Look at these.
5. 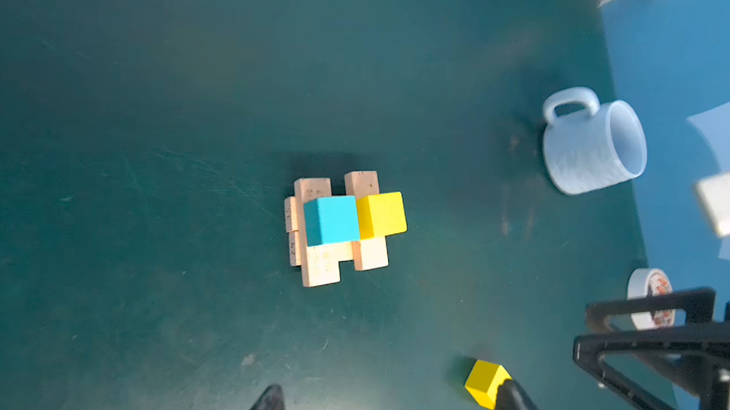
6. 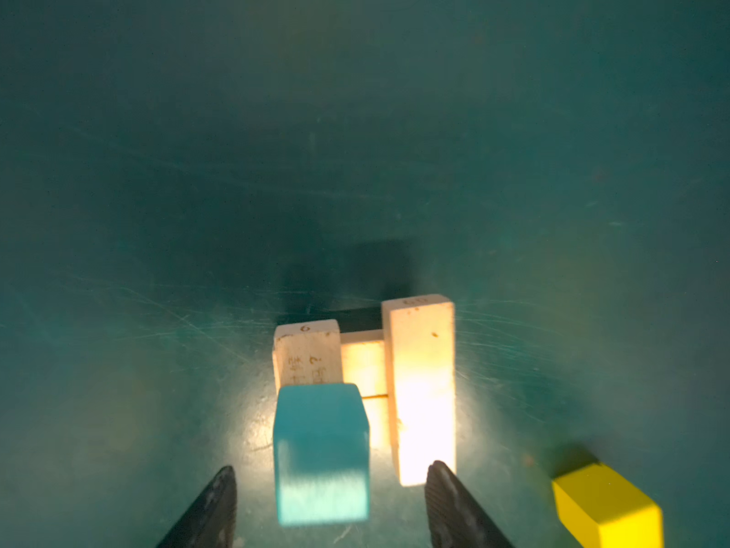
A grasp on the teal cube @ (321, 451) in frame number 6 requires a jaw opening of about 2.9 cm.
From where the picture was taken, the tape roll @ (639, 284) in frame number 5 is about 55.8 cm away.
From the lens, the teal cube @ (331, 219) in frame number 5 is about 25.5 cm away.
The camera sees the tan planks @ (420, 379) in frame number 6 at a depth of 11.9 cm.
